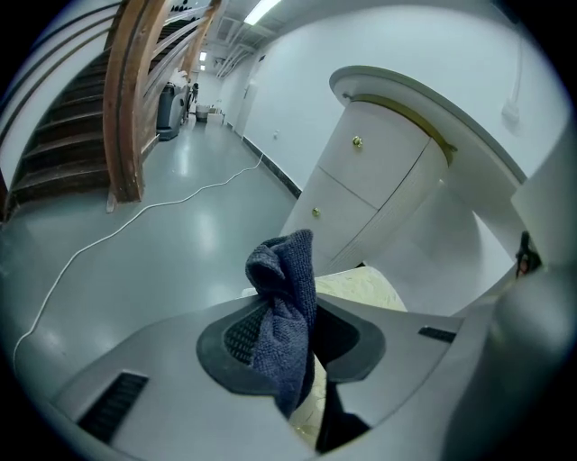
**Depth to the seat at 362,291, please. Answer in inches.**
6.3 inches.

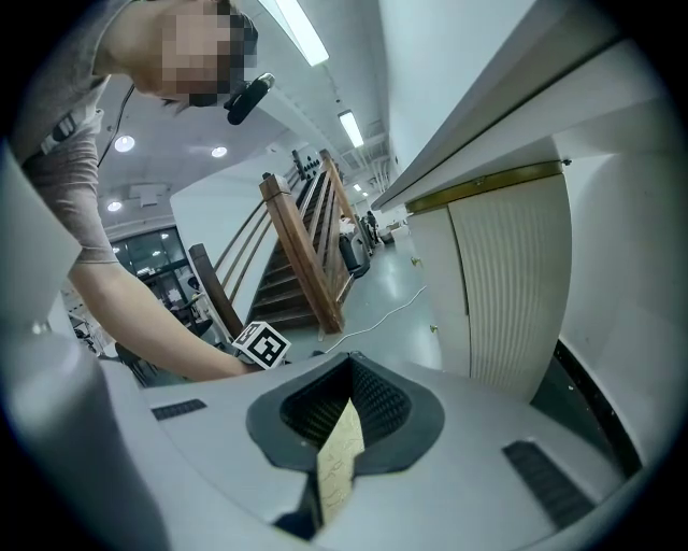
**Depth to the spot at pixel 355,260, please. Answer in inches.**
93.6 inches.

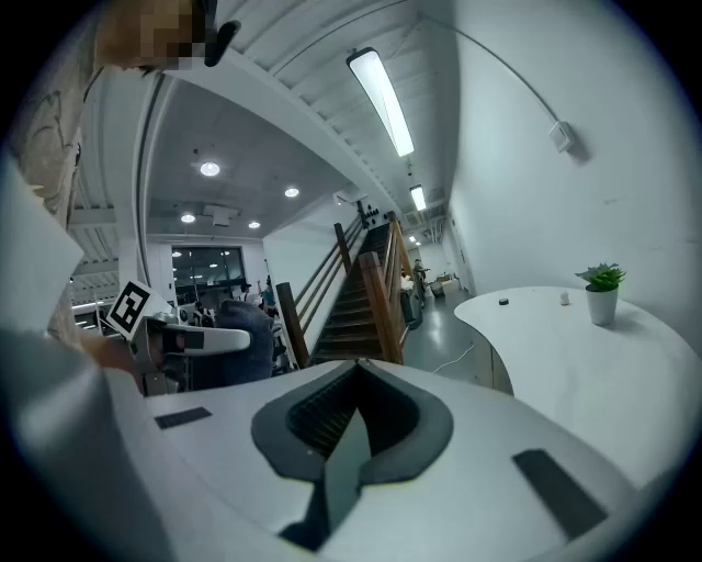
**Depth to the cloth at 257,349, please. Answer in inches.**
7.1 inches.

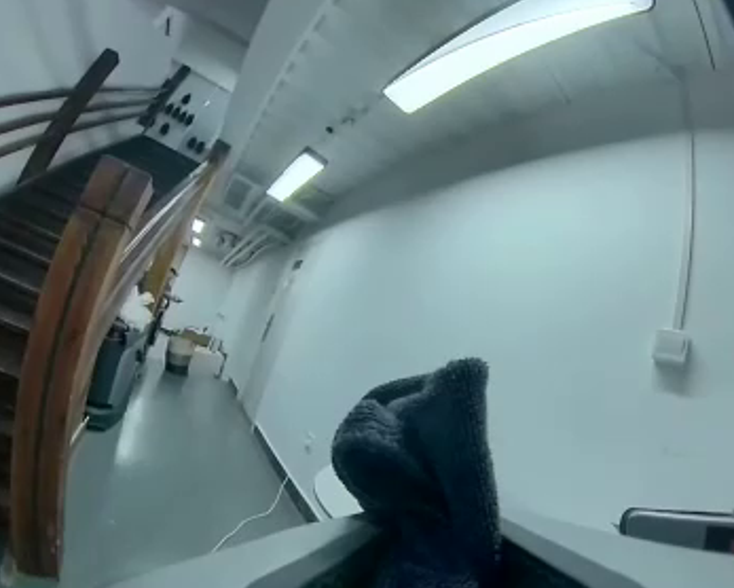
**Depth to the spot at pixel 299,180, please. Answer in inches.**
107.8 inches.

